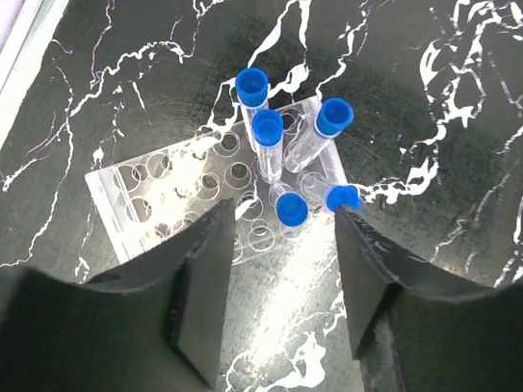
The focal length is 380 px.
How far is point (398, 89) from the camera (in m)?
0.245
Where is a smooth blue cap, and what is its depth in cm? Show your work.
Position in the image: (292, 208)
Opposite edges: (291, 192), (291, 225)
Apparent size = 225 - 192 = 33 px
Real size ≈ 1.4 cm
Depth = focal length × real size / apparent size = 380 × 1.4 / 33 = 16.1 cm
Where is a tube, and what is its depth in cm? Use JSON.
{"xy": [334, 117], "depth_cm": 15.6}
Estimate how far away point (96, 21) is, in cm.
22.3
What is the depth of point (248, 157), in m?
0.238
